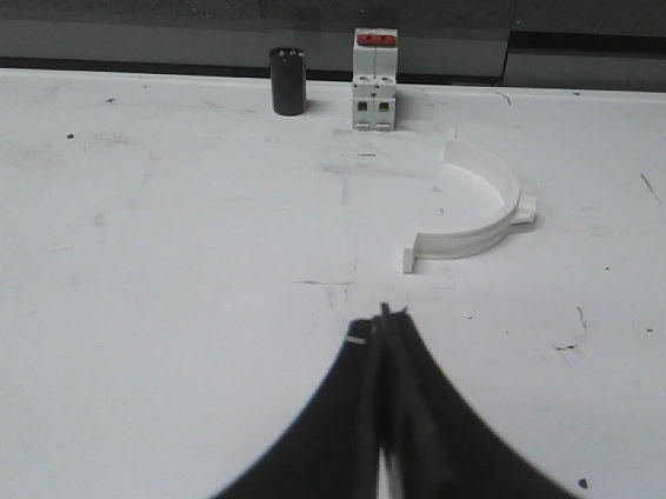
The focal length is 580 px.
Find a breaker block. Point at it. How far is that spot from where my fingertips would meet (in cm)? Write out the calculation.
Where the fingertips would meet: at (387, 362), depth ≈ 11.7 cm
Breaker block: at (374, 80), depth ≈ 46.5 cm
Ahead = object depth - fingertip depth = 46.5 - 11.7 = 34.8 cm
Right of the fingertips ≈ -0.1 cm
Down from the fingertips ≈ -13.0 cm
Straight-line distance = √(ahead² + right² + down²) = √(34.8² + (-0.1)² + (-13.0)²) = 37.1 cm
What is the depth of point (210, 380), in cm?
28.1
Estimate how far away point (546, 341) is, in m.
0.308
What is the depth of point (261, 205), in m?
0.398
